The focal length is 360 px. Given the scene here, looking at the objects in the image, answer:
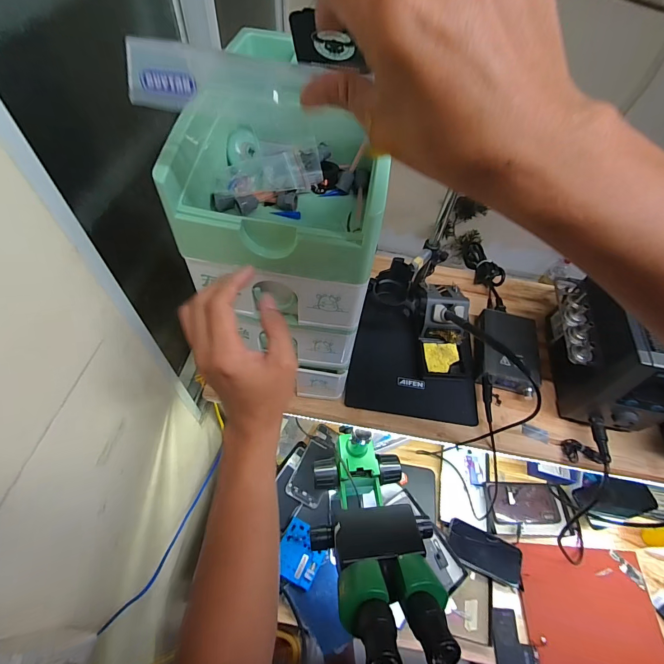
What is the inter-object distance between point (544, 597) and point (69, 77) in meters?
0.986

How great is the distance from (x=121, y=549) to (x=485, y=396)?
21.28 inches

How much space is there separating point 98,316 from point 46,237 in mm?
84

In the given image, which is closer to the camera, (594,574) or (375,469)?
(375,469)

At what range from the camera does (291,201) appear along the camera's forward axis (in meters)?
0.357

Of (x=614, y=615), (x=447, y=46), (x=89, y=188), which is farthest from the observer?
(x=614, y=615)

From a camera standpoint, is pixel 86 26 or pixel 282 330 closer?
pixel 282 330

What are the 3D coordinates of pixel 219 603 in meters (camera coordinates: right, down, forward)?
(-0.091, 0.220, 0.290)

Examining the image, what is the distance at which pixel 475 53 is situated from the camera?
13.6 cm

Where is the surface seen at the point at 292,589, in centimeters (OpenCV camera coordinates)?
(-6.7, 44.0, 61.3)

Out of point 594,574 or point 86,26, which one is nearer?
point 86,26

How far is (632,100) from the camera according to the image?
4.054ft

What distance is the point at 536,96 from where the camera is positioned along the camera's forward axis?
144 millimetres

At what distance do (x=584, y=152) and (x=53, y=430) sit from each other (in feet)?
1.403

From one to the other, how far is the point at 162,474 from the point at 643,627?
0.844 metres

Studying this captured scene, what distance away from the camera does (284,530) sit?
656 millimetres

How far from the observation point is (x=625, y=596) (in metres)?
0.633

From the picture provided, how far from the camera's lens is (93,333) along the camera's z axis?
350 mm

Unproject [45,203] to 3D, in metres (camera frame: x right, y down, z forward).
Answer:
(-0.225, -0.101, 0.282)

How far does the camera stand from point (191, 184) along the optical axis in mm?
316

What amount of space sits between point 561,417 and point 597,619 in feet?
1.265

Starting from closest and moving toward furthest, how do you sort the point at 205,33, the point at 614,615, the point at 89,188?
the point at 89,188 → the point at 205,33 → the point at 614,615

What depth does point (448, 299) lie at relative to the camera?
56.6cm
